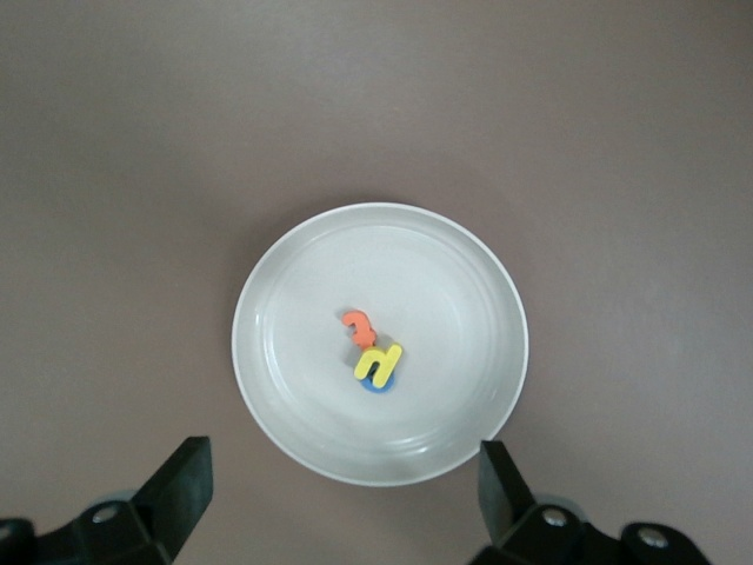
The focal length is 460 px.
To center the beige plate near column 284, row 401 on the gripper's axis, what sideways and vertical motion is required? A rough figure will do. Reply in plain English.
The in-plane displacement from the gripper axis to the beige plate near column 284, row 401 amounts to 6 cm to the left and 4 cm down.
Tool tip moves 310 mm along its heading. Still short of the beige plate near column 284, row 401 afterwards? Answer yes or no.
No.
